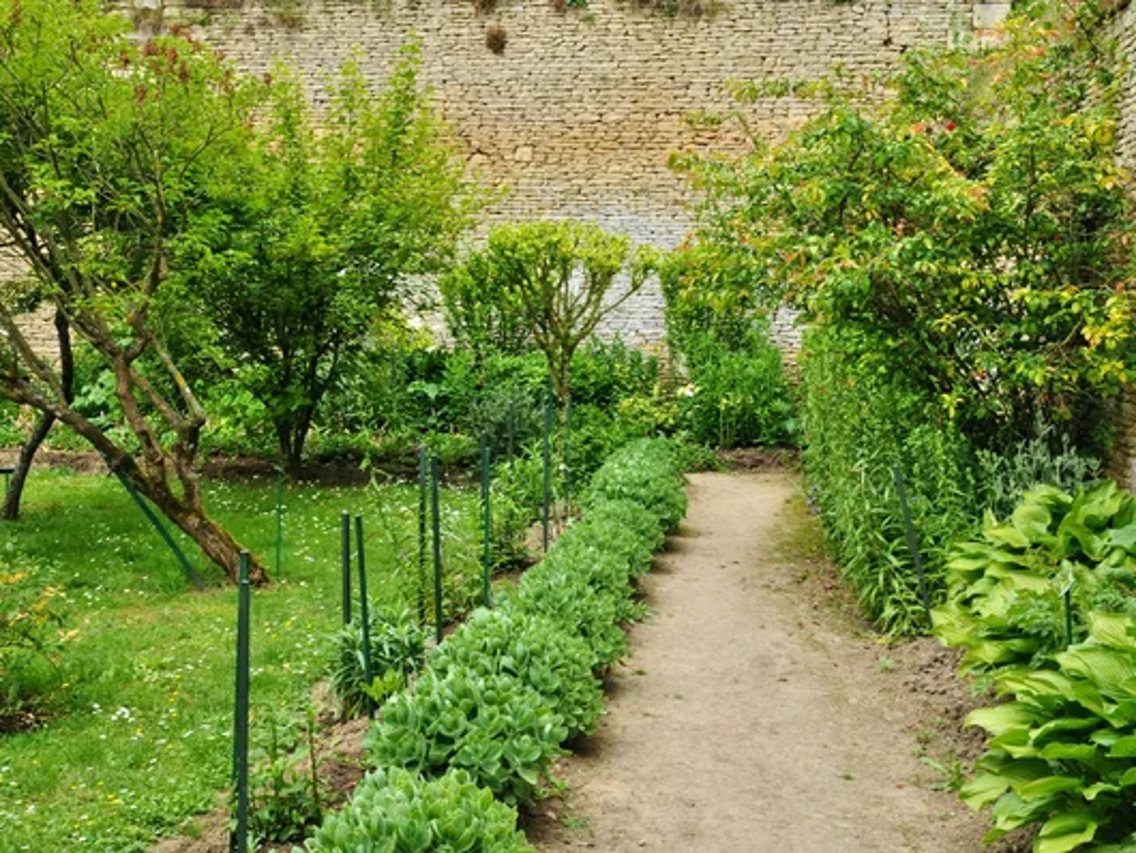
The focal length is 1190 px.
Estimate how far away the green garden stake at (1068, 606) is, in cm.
432.6
